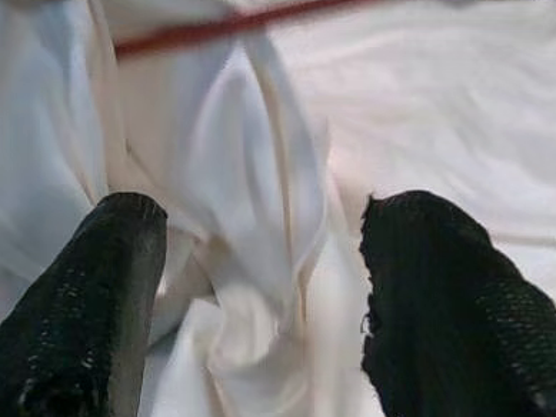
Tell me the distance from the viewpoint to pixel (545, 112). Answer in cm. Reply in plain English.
Seen from the camera, pixel (545, 112) lies at a depth of 44.0 centimeters.
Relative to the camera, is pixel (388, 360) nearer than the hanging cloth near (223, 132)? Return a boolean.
True
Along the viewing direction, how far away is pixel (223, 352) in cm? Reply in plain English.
Pixel (223, 352) lies at roughly 21.8 centimeters from the camera.
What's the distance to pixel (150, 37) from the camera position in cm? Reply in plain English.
The depth of pixel (150, 37) is 20.0 centimeters.
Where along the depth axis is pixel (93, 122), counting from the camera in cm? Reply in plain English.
Pixel (93, 122) sits 18.9 centimeters from the camera.
